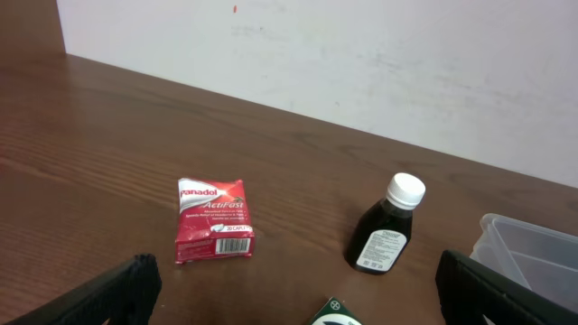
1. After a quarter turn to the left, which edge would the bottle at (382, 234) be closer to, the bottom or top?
top
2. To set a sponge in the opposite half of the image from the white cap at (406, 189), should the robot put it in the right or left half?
left
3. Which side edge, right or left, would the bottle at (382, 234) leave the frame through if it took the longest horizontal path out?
left
